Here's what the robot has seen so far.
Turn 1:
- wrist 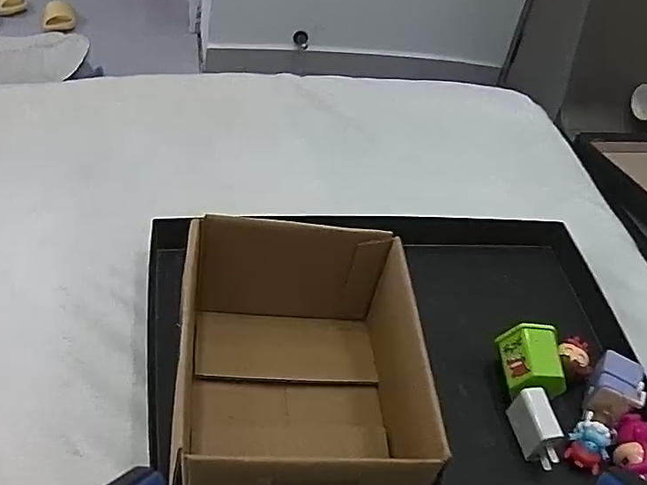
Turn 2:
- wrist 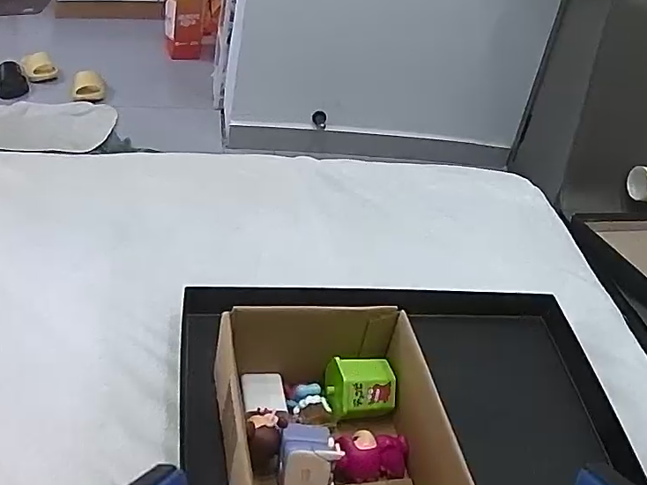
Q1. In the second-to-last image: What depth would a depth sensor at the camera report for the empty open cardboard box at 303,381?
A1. 19.0 inches

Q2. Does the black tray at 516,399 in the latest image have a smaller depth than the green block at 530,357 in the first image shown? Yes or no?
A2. no

